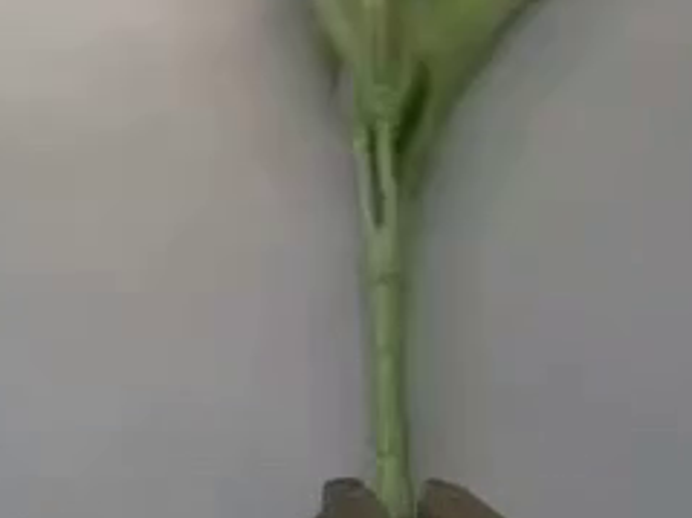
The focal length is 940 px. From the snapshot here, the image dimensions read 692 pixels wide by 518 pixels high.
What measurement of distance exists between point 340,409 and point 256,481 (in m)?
0.015

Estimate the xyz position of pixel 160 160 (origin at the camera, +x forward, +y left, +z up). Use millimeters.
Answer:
(162, 32, 16)

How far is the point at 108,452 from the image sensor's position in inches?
4.18

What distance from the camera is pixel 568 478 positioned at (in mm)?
99

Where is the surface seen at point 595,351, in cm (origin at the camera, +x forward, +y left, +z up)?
(11.6, -3.0, -1.2)

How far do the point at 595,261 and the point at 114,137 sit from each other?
87 mm

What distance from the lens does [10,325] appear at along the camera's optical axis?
4.97 inches

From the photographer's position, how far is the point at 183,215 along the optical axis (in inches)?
5.77

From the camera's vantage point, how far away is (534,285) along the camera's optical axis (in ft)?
0.422

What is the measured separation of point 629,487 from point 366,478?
2.8cm

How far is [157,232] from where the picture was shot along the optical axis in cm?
14.3

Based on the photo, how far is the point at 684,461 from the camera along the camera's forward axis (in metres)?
0.100

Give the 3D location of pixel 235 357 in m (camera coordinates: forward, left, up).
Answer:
(0.118, 0.014, -0.013)

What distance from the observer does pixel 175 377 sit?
116mm

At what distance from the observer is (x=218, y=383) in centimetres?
11.4
